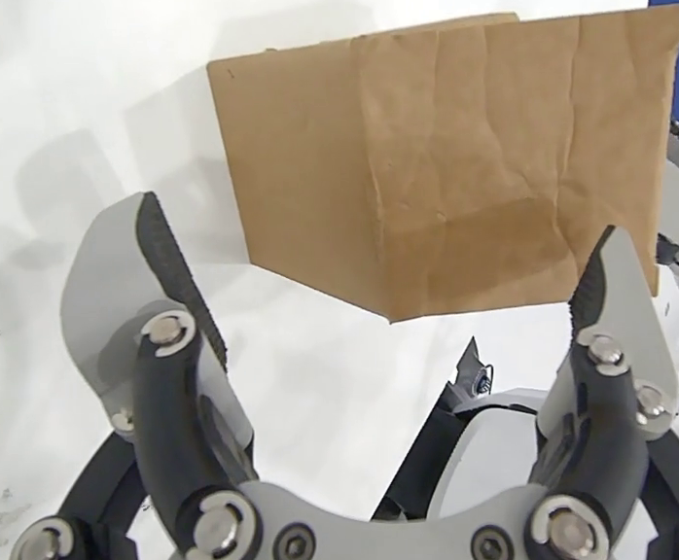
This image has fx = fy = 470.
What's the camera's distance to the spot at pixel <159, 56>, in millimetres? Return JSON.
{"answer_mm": 153}
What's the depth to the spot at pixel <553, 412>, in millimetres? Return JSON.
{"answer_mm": 89}
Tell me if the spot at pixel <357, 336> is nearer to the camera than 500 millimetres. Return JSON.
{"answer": true}
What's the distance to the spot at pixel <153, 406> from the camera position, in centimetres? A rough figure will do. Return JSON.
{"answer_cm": 8}
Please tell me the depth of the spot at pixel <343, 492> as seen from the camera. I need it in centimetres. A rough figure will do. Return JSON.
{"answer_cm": 28}
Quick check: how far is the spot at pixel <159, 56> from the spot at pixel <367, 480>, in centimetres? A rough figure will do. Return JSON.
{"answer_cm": 25}
